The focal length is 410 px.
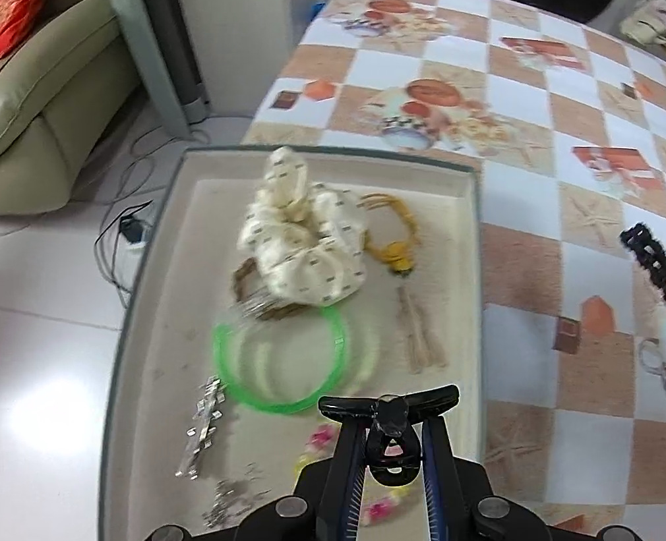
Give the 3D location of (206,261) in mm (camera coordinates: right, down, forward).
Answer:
(-87, -8, 273)

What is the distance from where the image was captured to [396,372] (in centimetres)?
23.2

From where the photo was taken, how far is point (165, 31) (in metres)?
0.791

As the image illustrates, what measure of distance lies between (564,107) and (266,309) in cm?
34.1

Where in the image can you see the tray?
(473,297)

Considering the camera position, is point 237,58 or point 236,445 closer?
point 236,445

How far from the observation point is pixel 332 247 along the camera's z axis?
0.743 feet

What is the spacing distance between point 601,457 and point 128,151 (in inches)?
50.58

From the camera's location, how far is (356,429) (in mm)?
108

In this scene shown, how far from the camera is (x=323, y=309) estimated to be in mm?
237

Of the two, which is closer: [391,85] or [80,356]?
[391,85]

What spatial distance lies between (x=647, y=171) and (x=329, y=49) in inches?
13.43

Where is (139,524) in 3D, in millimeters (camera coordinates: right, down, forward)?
(-126, 147, 194)

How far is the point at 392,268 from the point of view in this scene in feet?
0.847

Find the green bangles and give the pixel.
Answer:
[285,360]

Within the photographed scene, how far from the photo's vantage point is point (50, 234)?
0.982m

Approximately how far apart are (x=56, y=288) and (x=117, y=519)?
0.954 m

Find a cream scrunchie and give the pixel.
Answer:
(302, 241)

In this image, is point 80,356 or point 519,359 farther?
point 80,356

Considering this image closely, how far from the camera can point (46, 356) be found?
2.722 ft
